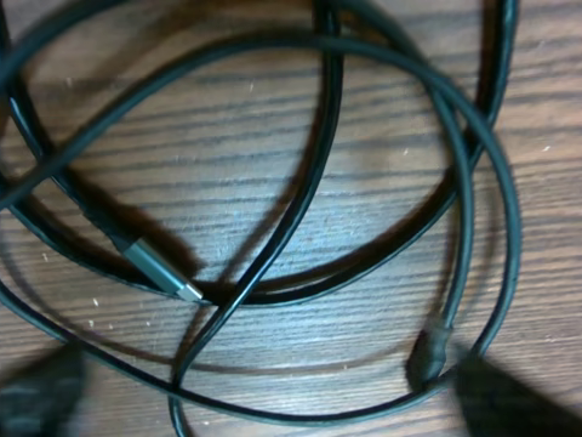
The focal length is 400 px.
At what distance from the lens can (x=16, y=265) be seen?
12.3 centimetres

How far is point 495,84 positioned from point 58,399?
123 millimetres

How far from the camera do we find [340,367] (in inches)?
6.29

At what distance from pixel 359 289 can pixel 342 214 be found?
0.104 feet

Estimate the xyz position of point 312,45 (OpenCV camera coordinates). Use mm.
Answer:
(5, -40, 92)

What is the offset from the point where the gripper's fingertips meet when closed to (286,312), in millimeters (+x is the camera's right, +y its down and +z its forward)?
(3, 0, 47)

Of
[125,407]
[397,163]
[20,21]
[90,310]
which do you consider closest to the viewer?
[20,21]

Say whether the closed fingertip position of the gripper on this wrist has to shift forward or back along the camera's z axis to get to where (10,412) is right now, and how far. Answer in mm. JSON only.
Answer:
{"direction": "back", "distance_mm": 33}

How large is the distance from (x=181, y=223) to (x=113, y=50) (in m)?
0.051

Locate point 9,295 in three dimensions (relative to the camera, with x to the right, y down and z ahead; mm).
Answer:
(-89, 24, 120)

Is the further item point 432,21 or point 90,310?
point 90,310

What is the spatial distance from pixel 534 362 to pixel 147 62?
18.2cm

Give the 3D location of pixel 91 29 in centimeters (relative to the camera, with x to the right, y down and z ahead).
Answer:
(-4.7, -4.5, 9.0)

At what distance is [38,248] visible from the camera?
12.1 centimetres

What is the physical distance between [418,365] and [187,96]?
0.438ft

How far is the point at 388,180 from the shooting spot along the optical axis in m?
0.117

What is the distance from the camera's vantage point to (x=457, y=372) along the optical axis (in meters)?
0.088

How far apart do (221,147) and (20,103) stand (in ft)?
0.168

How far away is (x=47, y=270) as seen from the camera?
125 millimetres

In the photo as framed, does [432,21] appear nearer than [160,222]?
Yes

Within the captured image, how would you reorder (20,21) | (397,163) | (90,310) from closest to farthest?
(20,21)
(397,163)
(90,310)

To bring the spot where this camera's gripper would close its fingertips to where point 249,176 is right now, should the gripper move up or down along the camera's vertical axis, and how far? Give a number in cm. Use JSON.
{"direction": "up", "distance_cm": 4.6}

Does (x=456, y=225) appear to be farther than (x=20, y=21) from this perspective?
Yes

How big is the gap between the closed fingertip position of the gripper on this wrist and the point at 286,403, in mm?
88

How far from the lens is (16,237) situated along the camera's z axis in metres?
0.118

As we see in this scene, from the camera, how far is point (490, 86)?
10.3 cm

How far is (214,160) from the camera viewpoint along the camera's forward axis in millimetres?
110
